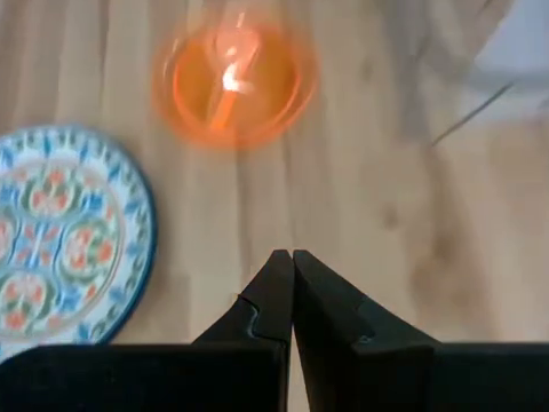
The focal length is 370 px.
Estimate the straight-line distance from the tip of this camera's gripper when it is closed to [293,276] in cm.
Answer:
2.3

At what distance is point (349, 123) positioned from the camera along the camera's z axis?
1.087 feet

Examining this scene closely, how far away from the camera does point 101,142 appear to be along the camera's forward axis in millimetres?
310

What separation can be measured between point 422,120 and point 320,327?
11.73 inches

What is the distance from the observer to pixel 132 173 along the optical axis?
0.302 metres

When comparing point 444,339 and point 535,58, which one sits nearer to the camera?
point 444,339

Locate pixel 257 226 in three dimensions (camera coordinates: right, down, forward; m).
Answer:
(-0.014, 0.016, 0.309)

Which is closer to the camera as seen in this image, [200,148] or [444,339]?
[444,339]

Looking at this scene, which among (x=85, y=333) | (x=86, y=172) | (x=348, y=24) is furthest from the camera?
(x=348, y=24)

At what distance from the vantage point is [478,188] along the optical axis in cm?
30.7

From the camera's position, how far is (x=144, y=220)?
0.960 ft

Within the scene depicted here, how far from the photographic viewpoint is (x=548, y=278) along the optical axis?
0.928 feet

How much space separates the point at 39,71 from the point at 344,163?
12.57 inches

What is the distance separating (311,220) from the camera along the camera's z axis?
1.010 ft

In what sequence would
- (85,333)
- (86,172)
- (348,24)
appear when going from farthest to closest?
(348,24)
(86,172)
(85,333)

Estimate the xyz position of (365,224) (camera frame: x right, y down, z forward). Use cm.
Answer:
(7.4, 1.5, 30.4)

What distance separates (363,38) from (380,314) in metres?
0.346

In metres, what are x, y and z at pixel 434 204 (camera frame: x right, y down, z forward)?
(0.130, -0.001, 0.305)

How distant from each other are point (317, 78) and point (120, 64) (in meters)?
0.196

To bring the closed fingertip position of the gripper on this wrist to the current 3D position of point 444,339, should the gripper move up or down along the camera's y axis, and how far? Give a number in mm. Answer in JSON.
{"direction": "down", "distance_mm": 80}

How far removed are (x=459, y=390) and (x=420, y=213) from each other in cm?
28.6

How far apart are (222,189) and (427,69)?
0.217 metres

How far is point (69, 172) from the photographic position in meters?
0.314

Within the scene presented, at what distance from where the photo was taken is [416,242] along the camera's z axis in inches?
11.71

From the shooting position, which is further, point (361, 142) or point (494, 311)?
point (361, 142)

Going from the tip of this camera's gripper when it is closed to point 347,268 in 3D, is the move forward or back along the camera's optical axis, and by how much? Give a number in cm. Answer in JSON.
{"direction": "forward", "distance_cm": 18.5}

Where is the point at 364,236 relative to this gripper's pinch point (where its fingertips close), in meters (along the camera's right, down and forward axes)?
(0.064, 0.007, 0.192)
